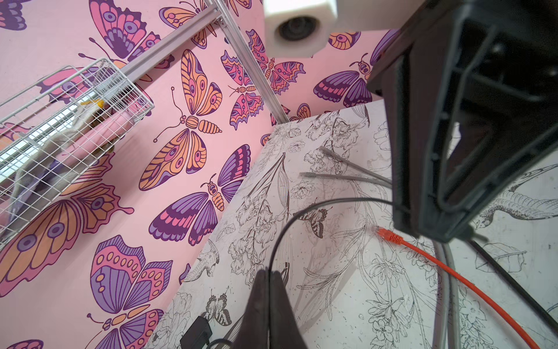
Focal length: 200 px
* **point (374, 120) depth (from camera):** 19.5 in
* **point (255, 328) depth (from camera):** 2.4 in
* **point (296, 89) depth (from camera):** 27.3 in
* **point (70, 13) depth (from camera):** 15.2 in
